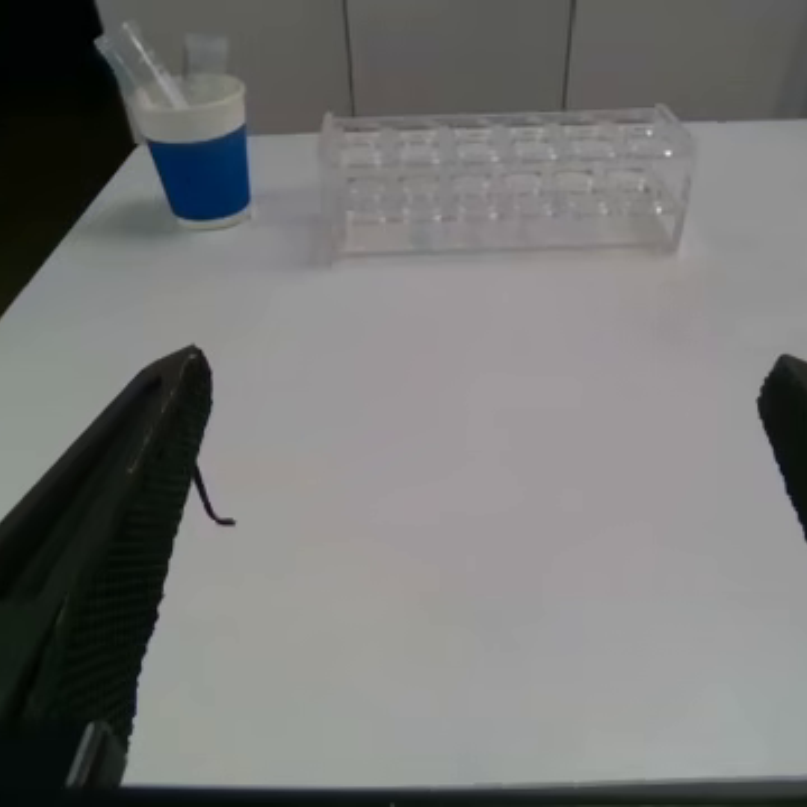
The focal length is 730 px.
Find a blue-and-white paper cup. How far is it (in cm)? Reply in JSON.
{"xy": [193, 135], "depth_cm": 48.2}
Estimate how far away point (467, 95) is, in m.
1.36
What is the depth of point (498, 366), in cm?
39.6
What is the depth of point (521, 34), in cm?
130.1
